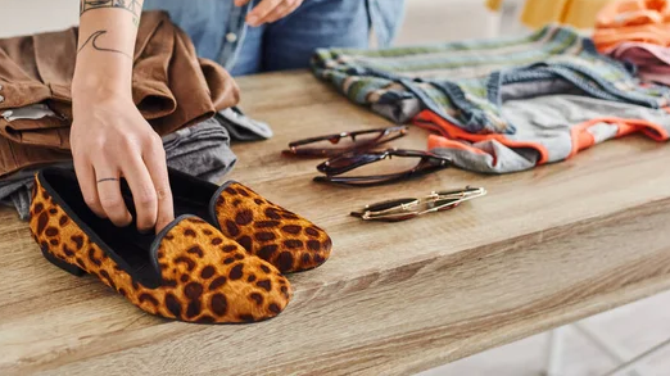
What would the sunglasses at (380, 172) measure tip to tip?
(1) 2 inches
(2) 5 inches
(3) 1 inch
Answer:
2
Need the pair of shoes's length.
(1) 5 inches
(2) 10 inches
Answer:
2
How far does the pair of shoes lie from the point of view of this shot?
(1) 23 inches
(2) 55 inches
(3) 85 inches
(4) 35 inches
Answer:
4
